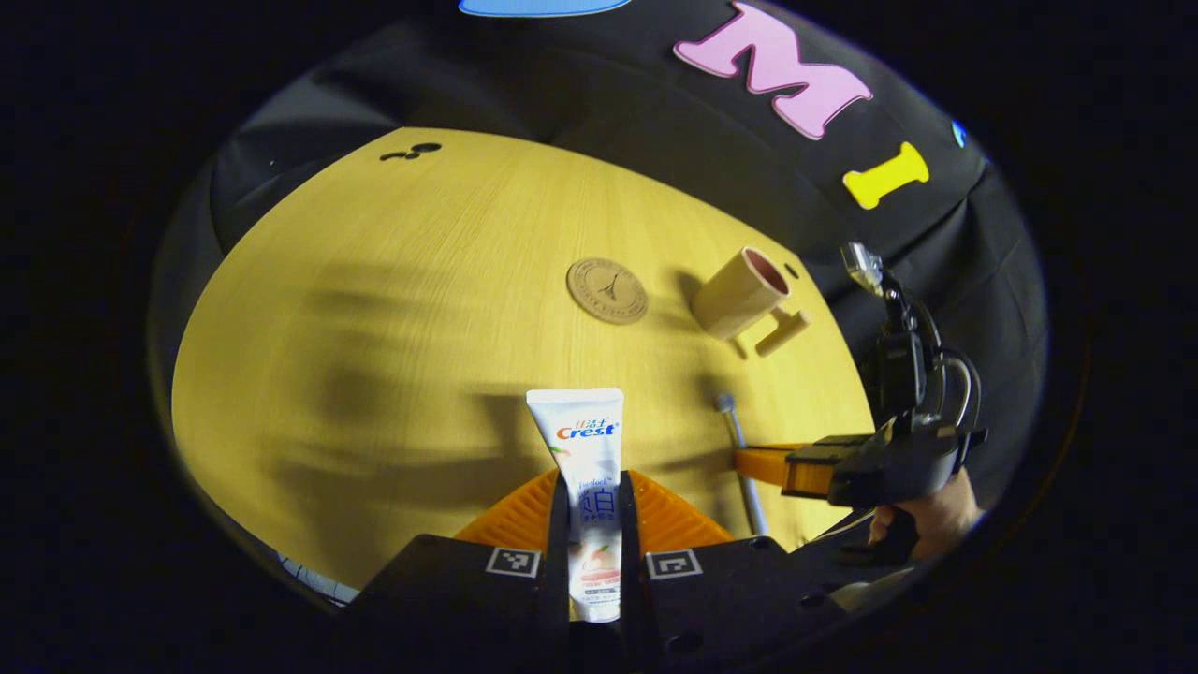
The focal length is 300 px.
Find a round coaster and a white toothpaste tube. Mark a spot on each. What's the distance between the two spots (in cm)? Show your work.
Round coaster: pixel (605, 286), depth ≈ 31.3 cm
White toothpaste tube: pixel (580, 415), depth ≈ 11.1 cm
Offset in the image plane ≈ 10.1 cm
Depth offset = 31.3 - 11.1 = 20.2 cm
Distance = √(offset in the image plane² + depth offset²) = √(10.1² + 20.2²) = 22.6 cm
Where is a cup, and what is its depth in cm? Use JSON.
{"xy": [746, 291], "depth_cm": 28.3}
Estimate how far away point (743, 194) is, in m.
0.545
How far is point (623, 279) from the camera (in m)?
0.332
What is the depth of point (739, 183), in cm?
51.5
